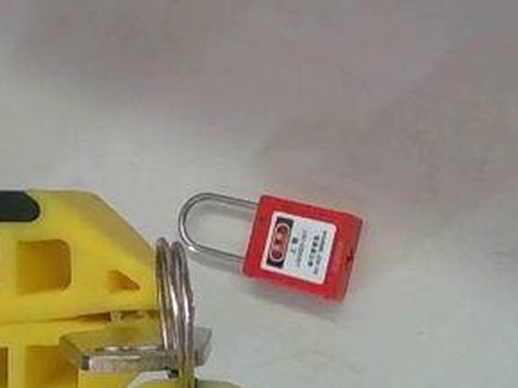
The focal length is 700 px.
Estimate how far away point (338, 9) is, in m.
0.34
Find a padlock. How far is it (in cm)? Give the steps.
Position in the image: (300, 249)
Opposite edges: (256, 277), (276, 197)
Apparent size = √((276 − 256)² + (277 − 197)²) = 82 px
True size ≈ 3.8 cm
Depth = focal length × true size / apparent size = 700 × 3.8 / 82 = 32.4 cm
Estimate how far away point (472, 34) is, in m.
0.32
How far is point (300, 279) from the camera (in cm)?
31.2
